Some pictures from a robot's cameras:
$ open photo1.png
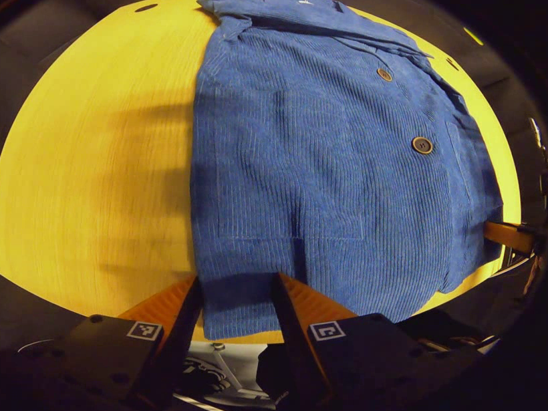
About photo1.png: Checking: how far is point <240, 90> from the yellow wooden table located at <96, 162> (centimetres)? about 14.7 centimetres
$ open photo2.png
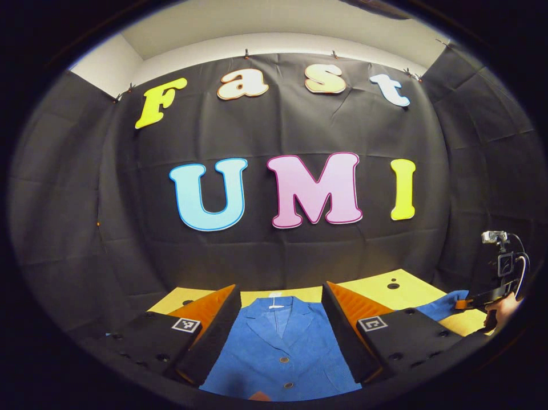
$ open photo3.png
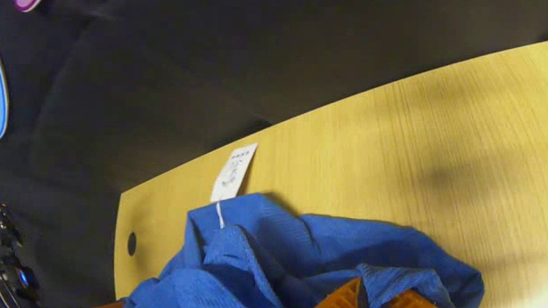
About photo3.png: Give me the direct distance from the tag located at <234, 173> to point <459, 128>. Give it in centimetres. about 26.2 centimetres
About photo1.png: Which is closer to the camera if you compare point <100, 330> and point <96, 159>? point <100, 330>
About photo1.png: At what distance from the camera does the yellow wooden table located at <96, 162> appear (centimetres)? about 13.6 centimetres
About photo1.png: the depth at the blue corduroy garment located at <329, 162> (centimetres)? about 15.7 centimetres
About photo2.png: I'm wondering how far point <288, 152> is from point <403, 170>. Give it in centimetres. about 51.1 centimetres
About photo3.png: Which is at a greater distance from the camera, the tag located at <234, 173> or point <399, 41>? the tag located at <234, 173>
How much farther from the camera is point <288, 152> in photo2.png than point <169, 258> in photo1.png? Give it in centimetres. 54.1 centimetres
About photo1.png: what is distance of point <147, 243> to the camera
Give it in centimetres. about 13.7 centimetres
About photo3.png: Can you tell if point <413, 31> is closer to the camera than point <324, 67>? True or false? true
